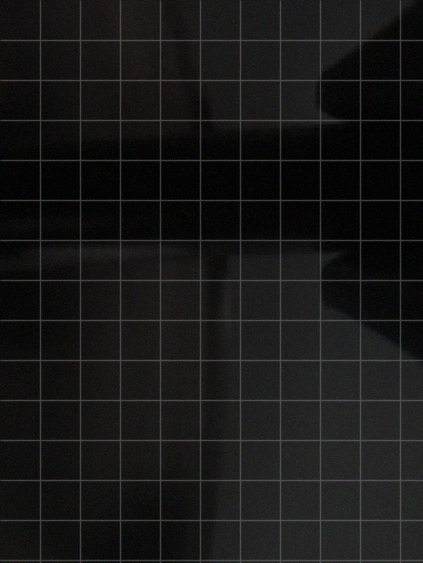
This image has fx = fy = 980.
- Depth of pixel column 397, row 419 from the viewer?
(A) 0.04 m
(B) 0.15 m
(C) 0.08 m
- B
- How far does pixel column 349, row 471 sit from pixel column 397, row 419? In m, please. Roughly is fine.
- 0.01 m
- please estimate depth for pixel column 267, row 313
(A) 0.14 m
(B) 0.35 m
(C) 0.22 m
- A
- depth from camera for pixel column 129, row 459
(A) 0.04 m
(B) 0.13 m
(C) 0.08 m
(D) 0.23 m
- B
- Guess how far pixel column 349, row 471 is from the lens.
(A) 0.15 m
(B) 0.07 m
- A
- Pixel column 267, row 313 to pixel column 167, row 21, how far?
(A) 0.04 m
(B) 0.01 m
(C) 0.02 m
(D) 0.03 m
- A
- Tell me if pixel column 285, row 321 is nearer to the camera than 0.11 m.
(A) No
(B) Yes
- A
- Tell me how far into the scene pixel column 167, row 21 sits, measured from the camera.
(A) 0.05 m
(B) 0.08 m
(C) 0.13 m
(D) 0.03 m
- C
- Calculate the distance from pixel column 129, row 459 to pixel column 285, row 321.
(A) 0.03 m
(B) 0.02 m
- A
